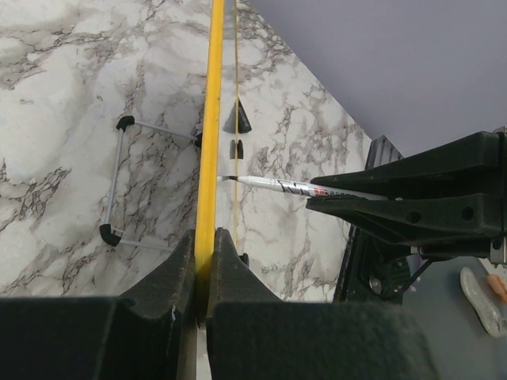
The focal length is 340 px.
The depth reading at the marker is 0.267 metres.
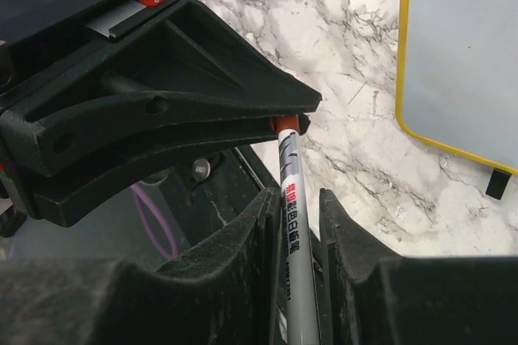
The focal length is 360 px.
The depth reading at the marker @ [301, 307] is 0.113 metres.
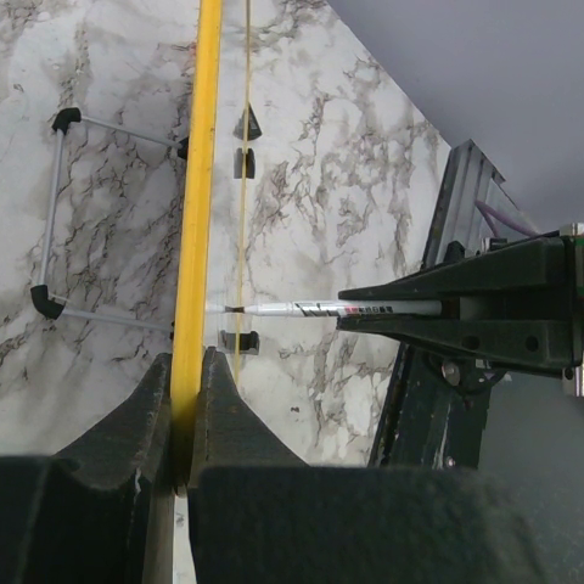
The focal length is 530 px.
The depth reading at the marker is 0.314 metres.
